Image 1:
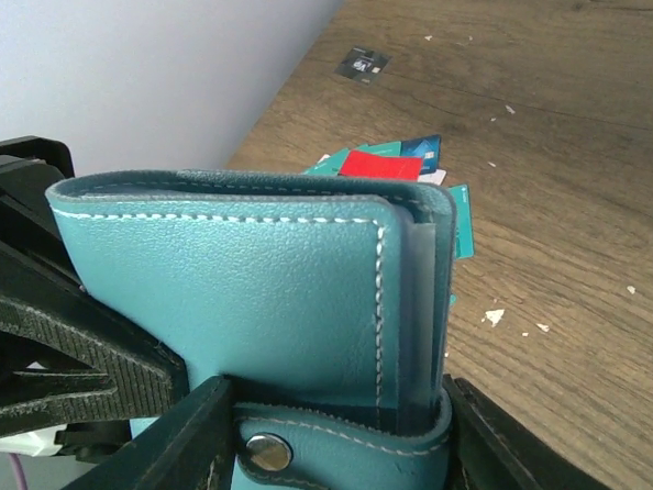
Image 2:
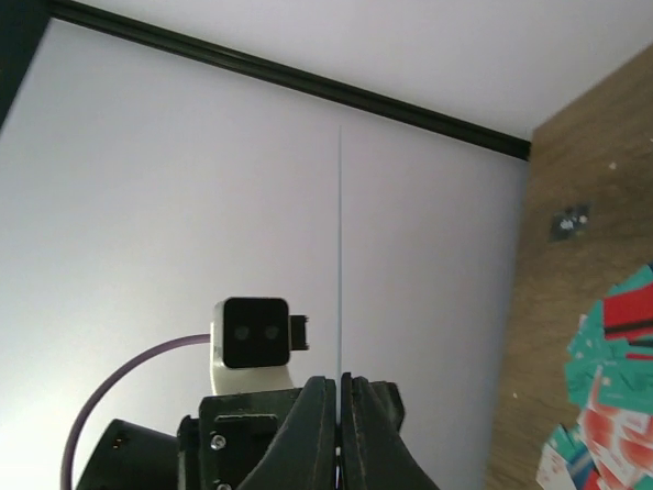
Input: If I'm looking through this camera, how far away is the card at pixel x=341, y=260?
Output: 79.2 centimetres.
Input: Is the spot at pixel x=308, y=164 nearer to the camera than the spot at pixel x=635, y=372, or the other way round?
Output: The spot at pixel x=635, y=372.
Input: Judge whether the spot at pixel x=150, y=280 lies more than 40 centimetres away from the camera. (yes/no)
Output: Yes.
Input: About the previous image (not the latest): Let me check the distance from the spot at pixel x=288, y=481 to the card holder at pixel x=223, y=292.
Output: 4.5 centimetres.
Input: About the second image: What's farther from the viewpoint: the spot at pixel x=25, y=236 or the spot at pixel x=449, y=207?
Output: The spot at pixel x=449, y=207.
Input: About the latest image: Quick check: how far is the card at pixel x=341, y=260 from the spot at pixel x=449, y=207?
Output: 24.5 centimetres.
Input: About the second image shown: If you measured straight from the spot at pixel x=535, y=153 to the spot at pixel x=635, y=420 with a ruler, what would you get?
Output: 51.1 centimetres.
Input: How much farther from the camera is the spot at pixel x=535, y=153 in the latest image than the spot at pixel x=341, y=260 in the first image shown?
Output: 72.6 centimetres.
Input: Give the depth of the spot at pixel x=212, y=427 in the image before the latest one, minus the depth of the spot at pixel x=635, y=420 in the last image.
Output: -35.8 centimetres.
